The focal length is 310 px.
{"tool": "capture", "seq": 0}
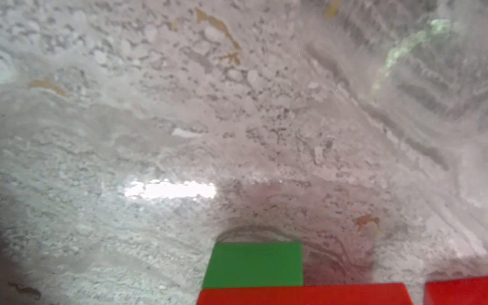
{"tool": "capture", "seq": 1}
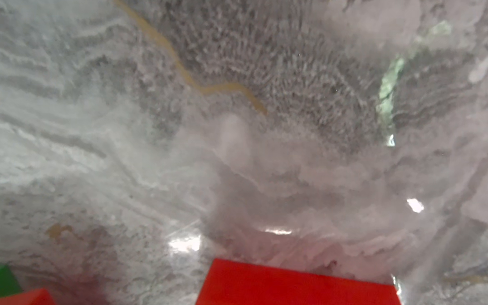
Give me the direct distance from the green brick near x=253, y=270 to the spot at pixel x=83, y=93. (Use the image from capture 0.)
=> 7.1 cm.
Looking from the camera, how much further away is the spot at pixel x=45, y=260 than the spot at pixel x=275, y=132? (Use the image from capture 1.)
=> 2.9 cm.
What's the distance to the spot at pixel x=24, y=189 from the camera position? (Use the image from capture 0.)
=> 11.6 cm.
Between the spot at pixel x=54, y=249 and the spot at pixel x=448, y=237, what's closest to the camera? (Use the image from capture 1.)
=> The spot at pixel x=448, y=237.
